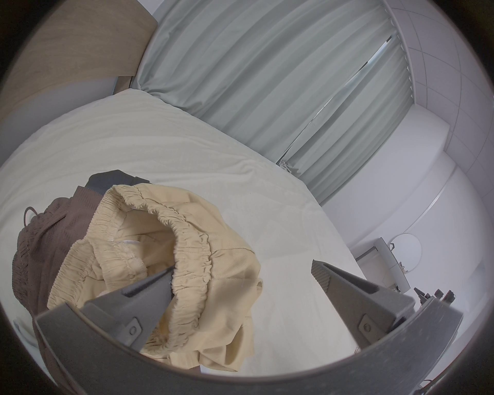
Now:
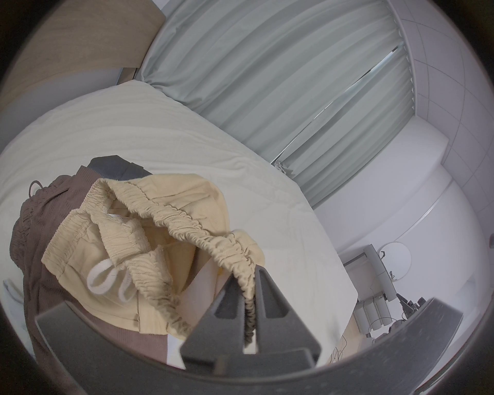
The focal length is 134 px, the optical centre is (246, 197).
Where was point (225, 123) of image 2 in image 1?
[227, 126]
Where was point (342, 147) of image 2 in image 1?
[346, 142]
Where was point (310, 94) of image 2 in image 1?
[311, 90]
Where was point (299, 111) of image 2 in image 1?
[301, 108]
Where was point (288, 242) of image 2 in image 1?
[304, 245]
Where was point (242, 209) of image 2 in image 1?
[256, 216]
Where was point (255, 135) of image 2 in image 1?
[258, 136]
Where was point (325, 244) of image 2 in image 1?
[337, 243]
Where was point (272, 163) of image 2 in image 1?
[276, 164]
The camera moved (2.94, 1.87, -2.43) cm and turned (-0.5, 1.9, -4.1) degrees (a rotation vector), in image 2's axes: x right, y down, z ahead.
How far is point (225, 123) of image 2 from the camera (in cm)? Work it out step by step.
In image 1: (227, 126)
Lens distortion: too large to triangulate
Depth ≈ 101.4 cm
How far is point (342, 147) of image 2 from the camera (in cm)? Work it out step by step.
In image 1: (346, 142)
Lens distortion: too large to triangulate
Depth ≈ 139.0 cm
